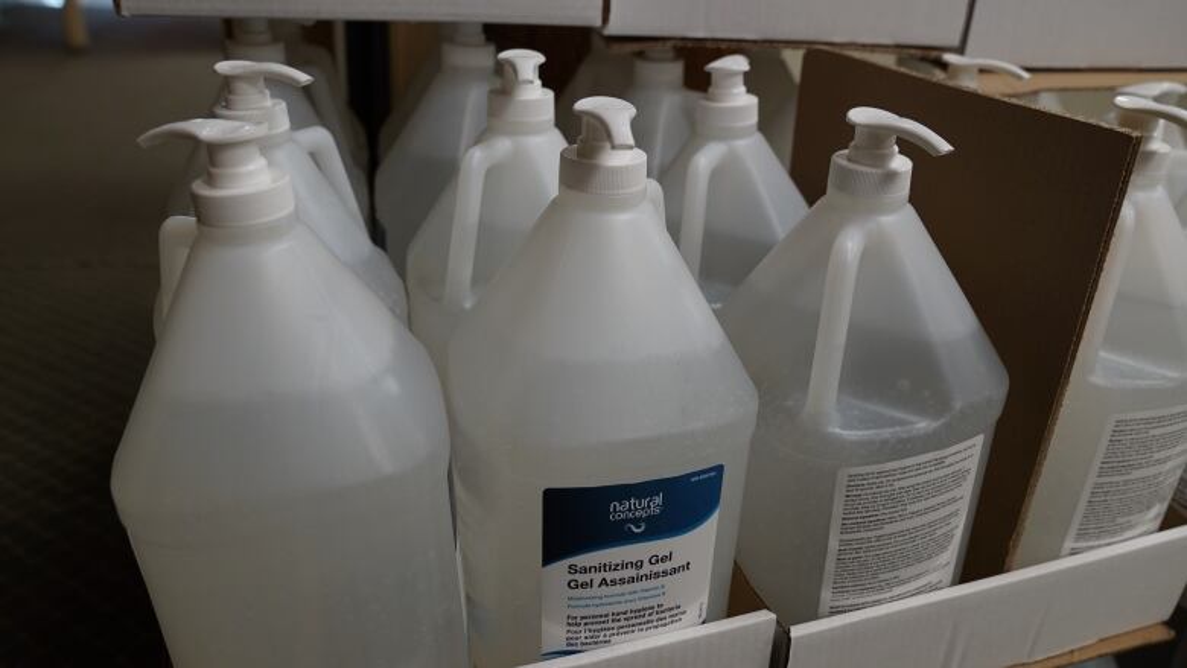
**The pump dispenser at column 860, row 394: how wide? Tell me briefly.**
Edge to edge, the pump dispenser at column 860, row 394 spans 13.9 centimeters.

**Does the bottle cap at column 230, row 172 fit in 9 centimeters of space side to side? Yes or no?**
yes

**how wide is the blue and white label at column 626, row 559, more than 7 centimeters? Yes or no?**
yes

